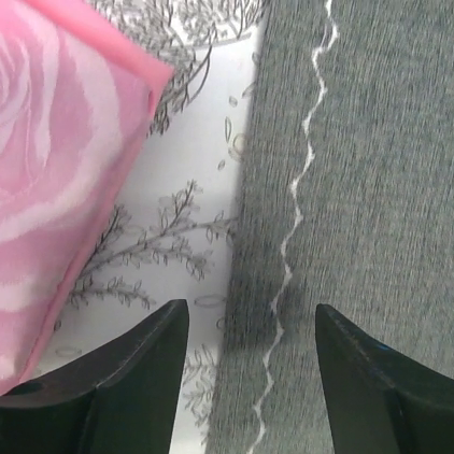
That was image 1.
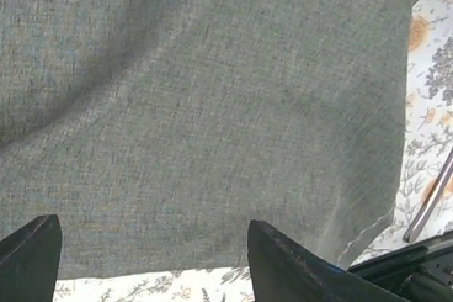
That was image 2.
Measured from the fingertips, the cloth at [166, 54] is 19.2 centimeters away.
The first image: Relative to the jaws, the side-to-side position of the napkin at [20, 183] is 6.5 centimeters to the left.
